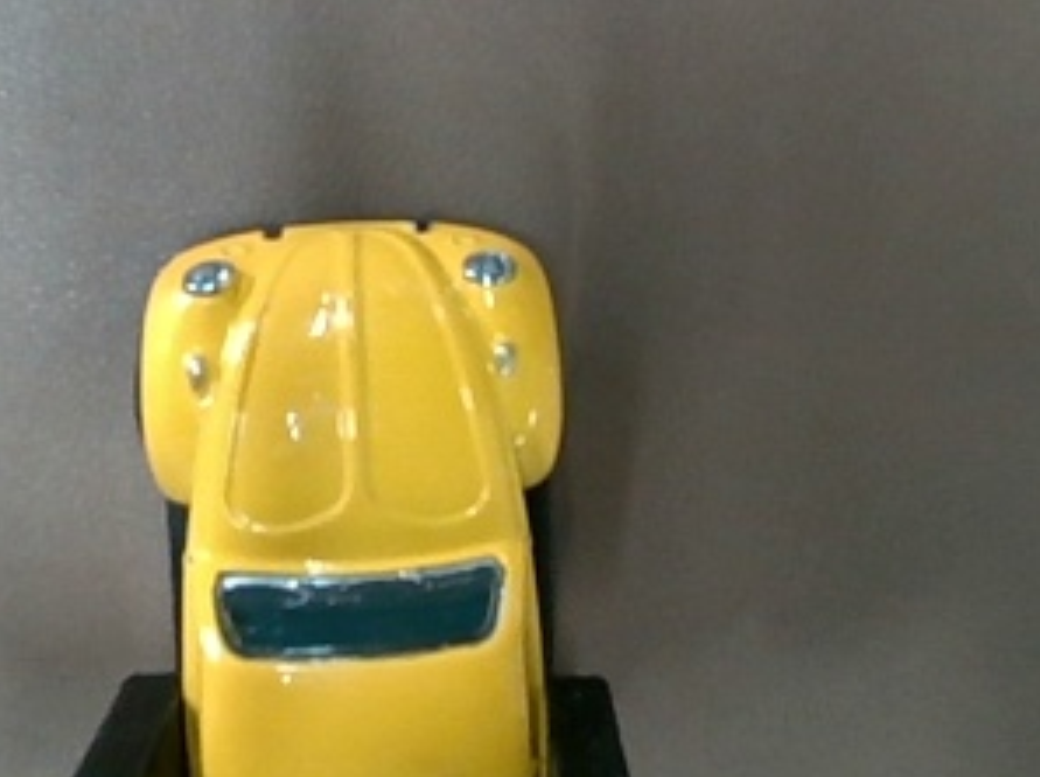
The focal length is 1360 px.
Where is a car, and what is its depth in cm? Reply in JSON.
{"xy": [348, 397], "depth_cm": 14.5}
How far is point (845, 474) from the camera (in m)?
0.172
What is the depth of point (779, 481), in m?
0.171
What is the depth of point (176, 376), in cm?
15.0
